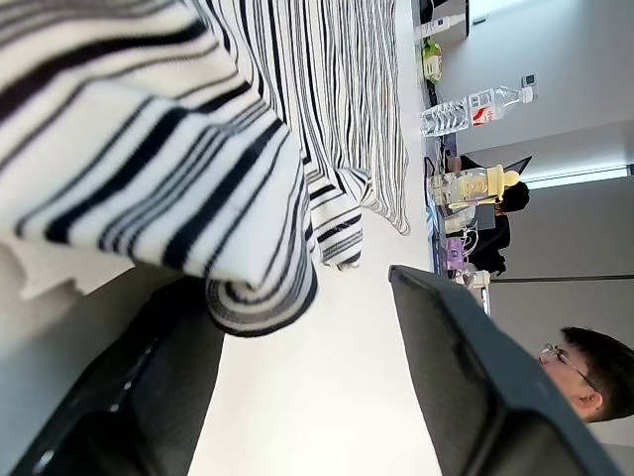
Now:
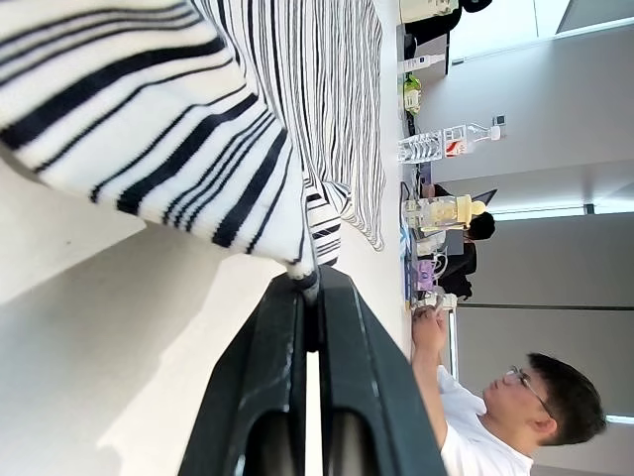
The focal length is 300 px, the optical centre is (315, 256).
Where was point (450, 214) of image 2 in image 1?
[480, 188]
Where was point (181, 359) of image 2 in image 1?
hidden
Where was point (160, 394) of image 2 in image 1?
hidden
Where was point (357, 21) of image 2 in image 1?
out of view
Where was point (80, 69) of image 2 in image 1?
moved
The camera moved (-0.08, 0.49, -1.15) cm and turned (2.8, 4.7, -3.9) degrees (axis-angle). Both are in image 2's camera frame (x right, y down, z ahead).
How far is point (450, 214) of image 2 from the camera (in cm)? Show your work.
Same point in image 1: (480, 188)
Lens distortion: small
Corrected for the turn = (480, 188) rotated by (-2.8, -4.7, 3.9) degrees = (452, 216)
Shift in x = 452 - 450 = 2 px, too small to triangulate
Depth by eye ≈ 77.8 cm
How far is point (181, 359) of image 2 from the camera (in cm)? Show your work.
Same point in image 1: hidden, so can't triangulate
Depth by eye ≈ 10.6 cm
